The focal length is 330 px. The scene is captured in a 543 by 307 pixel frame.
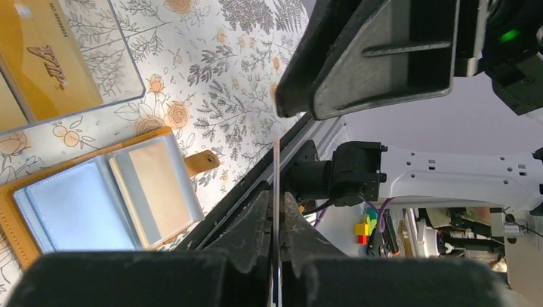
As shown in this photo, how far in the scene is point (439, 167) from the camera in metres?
0.426

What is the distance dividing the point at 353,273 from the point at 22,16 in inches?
11.41

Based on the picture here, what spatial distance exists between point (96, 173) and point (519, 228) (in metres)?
1.060

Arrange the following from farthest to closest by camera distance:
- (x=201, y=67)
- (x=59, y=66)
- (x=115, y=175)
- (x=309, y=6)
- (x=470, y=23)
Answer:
(x=309, y=6), (x=201, y=67), (x=115, y=175), (x=59, y=66), (x=470, y=23)

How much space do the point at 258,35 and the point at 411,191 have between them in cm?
32.7

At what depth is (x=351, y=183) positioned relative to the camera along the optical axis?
1.479 feet

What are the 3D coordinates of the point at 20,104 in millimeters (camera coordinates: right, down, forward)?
(-170, -33, 223)

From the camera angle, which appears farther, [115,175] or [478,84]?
[478,84]

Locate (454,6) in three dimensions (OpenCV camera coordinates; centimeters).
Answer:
(7.8, -6.2, 13.5)

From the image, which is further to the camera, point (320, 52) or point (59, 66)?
point (59, 66)

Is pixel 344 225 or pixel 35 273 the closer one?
pixel 35 273

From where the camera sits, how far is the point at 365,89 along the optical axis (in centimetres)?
13.6

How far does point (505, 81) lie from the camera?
0.752 feet

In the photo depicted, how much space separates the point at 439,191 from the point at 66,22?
448mm

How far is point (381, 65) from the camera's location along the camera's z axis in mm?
136

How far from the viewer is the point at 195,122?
1.231ft

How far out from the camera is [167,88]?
13.66 inches

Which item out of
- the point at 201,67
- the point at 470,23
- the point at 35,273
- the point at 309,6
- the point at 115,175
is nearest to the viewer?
the point at 35,273

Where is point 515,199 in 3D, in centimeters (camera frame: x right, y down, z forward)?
(30.7, 5.8, 39.5)

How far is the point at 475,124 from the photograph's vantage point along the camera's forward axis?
0.671 metres

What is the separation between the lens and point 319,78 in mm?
127

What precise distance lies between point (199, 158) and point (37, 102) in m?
0.147

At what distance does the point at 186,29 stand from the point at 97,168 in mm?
201
